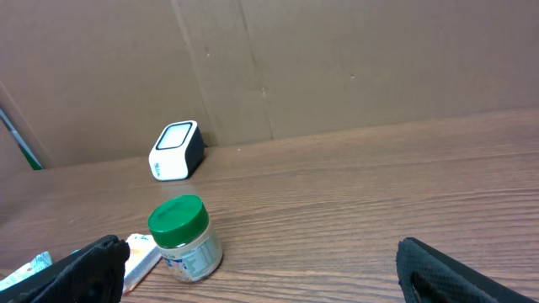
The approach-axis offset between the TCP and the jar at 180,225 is 16 cm.
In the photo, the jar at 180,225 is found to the left of the gripper.
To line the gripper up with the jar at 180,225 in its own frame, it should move 9 cm left and 12 cm down.
